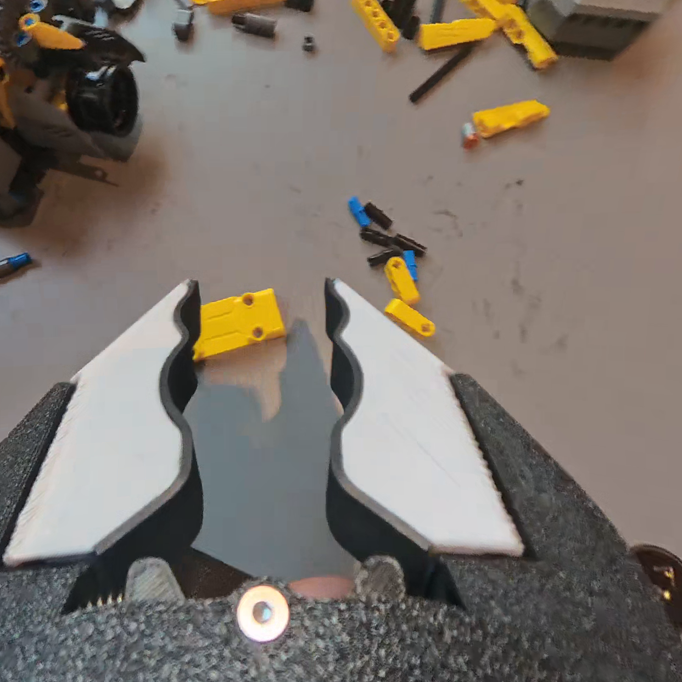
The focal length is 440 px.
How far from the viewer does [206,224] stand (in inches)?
8.39

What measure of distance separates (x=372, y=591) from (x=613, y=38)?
0.977 ft

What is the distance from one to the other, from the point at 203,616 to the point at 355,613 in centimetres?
1.8

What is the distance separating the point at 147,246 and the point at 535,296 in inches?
7.50

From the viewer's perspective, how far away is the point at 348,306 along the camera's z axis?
0.399ft

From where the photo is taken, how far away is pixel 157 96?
8.74 inches

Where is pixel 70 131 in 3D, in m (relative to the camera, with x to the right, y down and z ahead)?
(-0.117, -0.091, 0.171)

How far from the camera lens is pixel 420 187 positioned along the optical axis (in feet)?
0.769

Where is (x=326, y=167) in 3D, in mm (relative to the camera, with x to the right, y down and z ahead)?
(-10, -90, 229)

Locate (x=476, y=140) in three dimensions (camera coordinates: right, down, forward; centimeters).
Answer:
(6.6, -10.3, 23.8)

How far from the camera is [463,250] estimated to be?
231mm

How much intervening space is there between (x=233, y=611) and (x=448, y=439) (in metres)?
0.048

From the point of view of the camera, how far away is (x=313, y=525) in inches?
7.68

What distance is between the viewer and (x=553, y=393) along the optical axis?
0.733 feet

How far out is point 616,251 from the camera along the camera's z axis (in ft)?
0.796

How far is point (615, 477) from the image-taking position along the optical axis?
220mm
